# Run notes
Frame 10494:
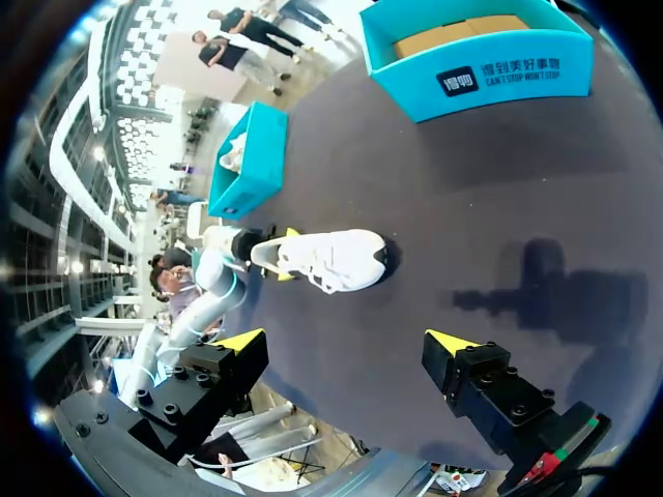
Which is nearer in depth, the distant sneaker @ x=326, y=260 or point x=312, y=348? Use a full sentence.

Of the distant sneaker @ x=326, y=260 and point x=312, y=348, the shallower in depth is the distant sneaker @ x=326, y=260.

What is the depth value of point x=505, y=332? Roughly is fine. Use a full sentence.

The camera sees point x=505, y=332 at a depth of 23 cm.

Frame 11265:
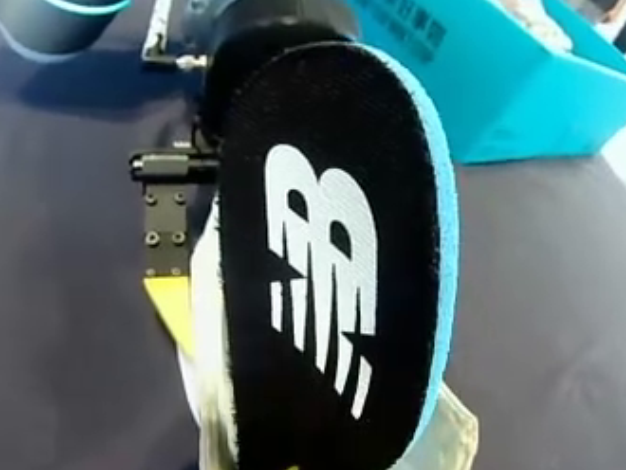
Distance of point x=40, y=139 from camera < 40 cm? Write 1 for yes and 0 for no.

1

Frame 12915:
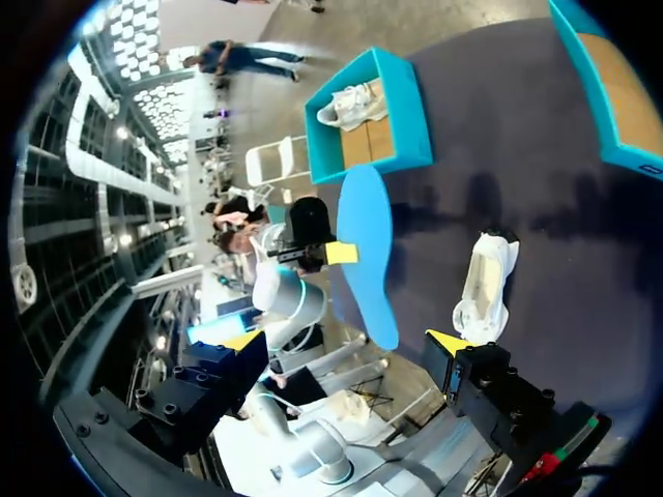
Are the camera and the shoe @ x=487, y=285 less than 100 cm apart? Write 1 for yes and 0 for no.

1

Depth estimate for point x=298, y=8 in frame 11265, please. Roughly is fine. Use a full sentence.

The distance from the camera to point x=298, y=8 in frame 11265 is 14 cm.

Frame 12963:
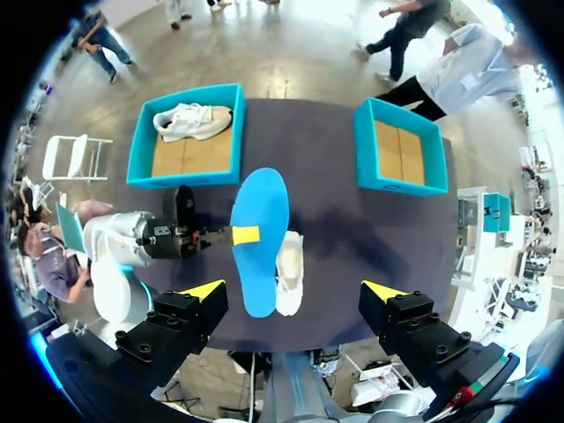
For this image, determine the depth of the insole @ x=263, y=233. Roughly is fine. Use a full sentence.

The insole @ x=263, y=233 is at a depth of 28 cm.

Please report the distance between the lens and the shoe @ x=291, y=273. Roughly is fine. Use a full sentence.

The camera is separated from the shoe @ x=291, y=273 by 53 cm.

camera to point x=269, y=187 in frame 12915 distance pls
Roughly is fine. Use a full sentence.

The camera is separated from point x=269, y=187 in frame 12915 by 384 cm.

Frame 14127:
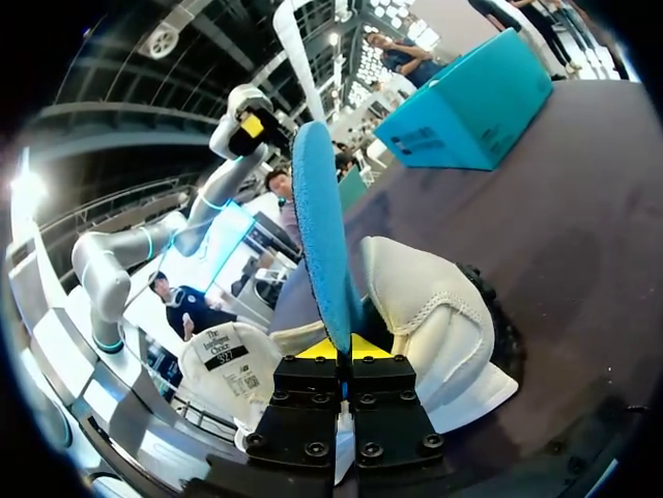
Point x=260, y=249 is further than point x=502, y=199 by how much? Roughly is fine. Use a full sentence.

Compared with point x=502, y=199, point x=260, y=249 is farther from the lens by 389 cm.

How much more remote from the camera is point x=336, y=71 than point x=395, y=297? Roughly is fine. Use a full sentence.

From the camera, point x=336, y=71 is more distant than point x=395, y=297 by 542 cm.

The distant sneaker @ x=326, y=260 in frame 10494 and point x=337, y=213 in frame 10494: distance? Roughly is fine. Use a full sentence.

A straight line from the distant sneaker @ x=326, y=260 in frame 10494 to point x=337, y=213 in frame 10494 would be 13 cm long.

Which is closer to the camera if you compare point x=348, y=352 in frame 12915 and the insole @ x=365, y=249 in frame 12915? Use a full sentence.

Between the insole @ x=365, y=249 in frame 12915 and point x=348, y=352 in frame 12915, the nearer to the camera turns out to be the insole @ x=365, y=249 in frame 12915.

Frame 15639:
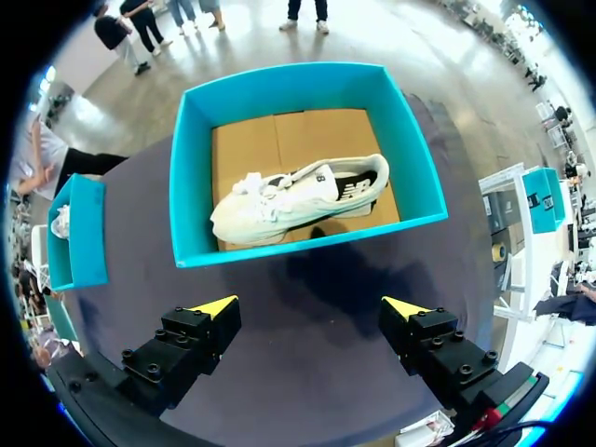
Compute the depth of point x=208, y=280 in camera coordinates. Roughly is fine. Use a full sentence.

The picture puts point x=208, y=280 at a depth of 33 cm.

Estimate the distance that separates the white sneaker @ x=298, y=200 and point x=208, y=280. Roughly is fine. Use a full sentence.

The distance separating the white sneaker @ x=298, y=200 and point x=208, y=280 is roughly 24 cm.

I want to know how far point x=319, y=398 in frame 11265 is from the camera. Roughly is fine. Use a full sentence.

The range from the camera to point x=319, y=398 in frame 11265 is 10 cm.

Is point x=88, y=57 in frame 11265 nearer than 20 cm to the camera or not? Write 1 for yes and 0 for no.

0

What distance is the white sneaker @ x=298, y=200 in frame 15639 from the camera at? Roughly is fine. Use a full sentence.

The distance between the lens and the white sneaker @ x=298, y=200 in frame 15639 is 25 cm.

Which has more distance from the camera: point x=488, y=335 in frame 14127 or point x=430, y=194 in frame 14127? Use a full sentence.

For point x=430, y=194 in frame 14127 versus point x=488, y=335 in frame 14127, the deeper object is point x=430, y=194 in frame 14127.

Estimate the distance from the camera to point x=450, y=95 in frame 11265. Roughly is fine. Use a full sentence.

From the look of it, point x=450, y=95 in frame 11265 is 32 cm from the camera.

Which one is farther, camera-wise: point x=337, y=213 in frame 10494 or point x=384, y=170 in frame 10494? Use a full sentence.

Between point x=384, y=170 in frame 10494 and point x=337, y=213 in frame 10494, the one that lies farther from the camera is point x=337, y=213 in frame 10494.

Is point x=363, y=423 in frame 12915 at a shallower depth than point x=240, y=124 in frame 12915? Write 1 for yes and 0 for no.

1

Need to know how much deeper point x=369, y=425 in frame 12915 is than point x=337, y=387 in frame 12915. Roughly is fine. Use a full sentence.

The depth gap between point x=337, y=387 in frame 12915 and the farther point x=369, y=425 in frame 12915 is 44 cm.

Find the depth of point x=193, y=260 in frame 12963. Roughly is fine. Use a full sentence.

From the look of it, point x=193, y=260 in frame 12963 is 56 cm from the camera.

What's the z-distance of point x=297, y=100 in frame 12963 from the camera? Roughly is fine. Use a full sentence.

The z-distance from the camera to point x=297, y=100 in frame 12963 is 61 cm.

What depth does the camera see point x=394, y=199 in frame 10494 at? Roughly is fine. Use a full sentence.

From the lens, point x=394, y=199 in frame 10494 is about 36 cm away.

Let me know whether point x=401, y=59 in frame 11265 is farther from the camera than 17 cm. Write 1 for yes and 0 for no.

1

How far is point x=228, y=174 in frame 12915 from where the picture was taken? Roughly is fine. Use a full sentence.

Point x=228, y=174 in frame 12915 has a depth from the camera of 608 cm.

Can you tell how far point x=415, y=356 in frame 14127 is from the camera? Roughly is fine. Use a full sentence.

The camera's distance to point x=415, y=356 in frame 14127 comes out to 8 cm.

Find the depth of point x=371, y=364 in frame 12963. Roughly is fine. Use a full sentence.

In camera coordinates, point x=371, y=364 in frame 12963 has a depth of 150 cm.

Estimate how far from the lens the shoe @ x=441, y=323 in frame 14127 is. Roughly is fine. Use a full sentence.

The camera's distance to the shoe @ x=441, y=323 in frame 14127 comes out to 8 cm.

